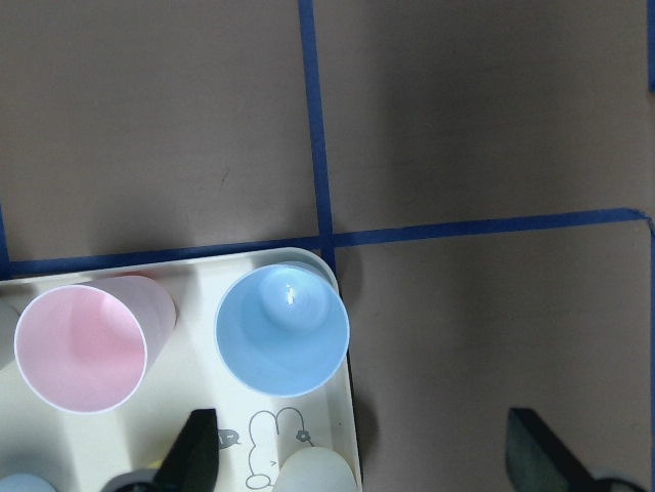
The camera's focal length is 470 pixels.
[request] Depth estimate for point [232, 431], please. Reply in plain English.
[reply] From the lens, point [232, 431] is about 348 mm away.
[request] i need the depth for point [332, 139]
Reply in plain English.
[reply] Looking through the camera, point [332, 139] is about 323 mm away.
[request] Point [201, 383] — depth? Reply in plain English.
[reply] The distance between the lens and point [201, 383] is 343 mm.
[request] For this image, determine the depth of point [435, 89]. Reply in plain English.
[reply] Looking through the camera, point [435, 89] is about 319 mm away.
